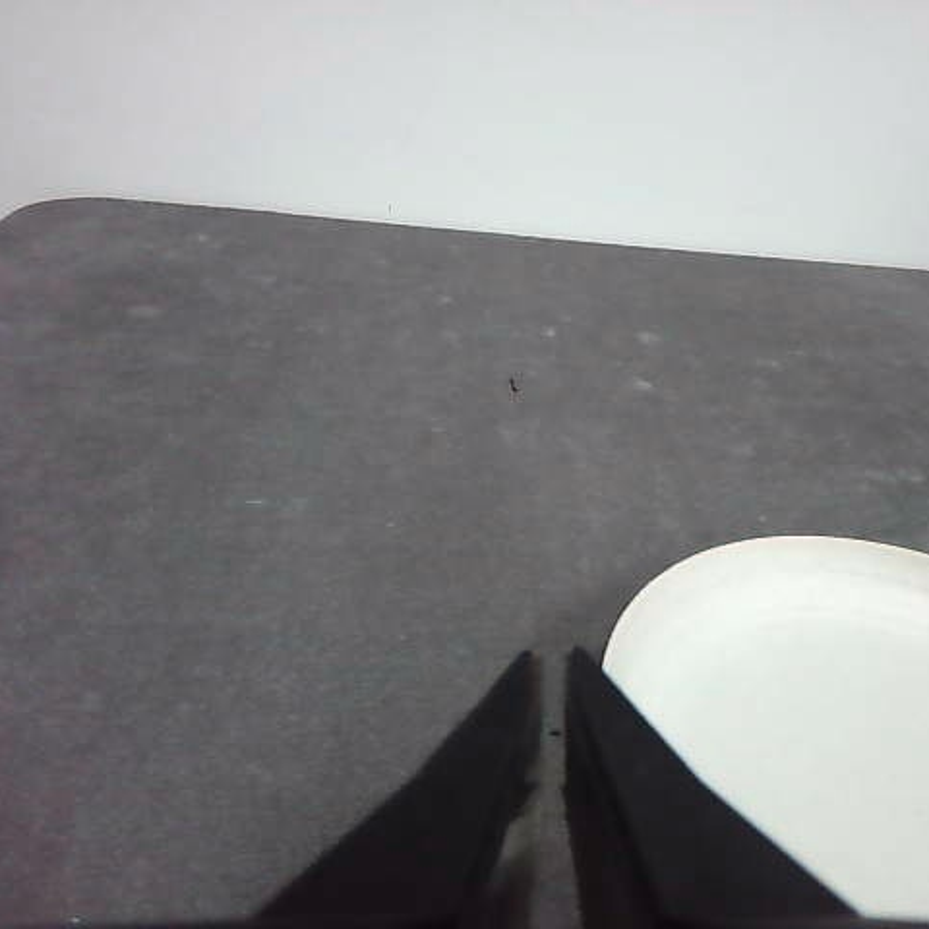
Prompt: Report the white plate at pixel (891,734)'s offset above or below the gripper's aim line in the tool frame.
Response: Should be 11.5 cm down.

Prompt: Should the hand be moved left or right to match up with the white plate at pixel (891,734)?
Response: It's right for the white plate at pixel (891,734).

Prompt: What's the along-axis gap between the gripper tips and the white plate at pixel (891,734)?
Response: The white plate at pixel (891,734) is 13.8 cm ahead.

